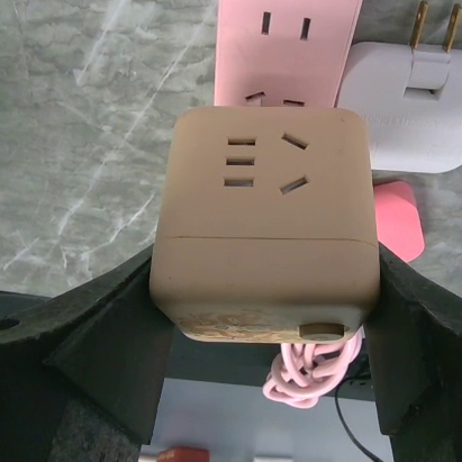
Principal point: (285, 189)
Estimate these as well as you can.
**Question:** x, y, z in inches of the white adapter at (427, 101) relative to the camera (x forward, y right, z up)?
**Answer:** (6.9, 2.2, 1.4)

